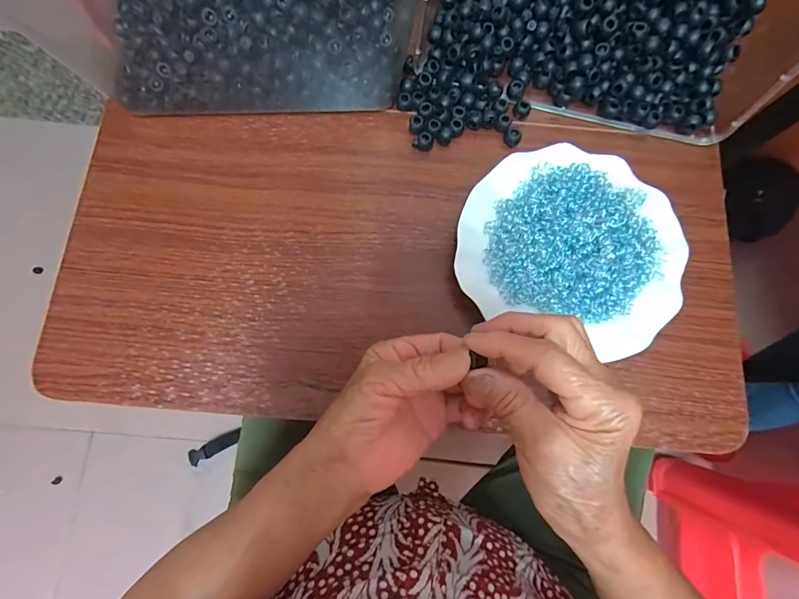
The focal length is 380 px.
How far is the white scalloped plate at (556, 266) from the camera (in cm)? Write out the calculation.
Edge pixels: (454, 254), (688, 254)
Physical size ≈ 19.8 cm
Apparent size = 688 − 454 = 234 px
Distance from the camera = focal length × physical size ÷ apparent size = 380 × 19.8 ÷ 234 = 32.2 cm
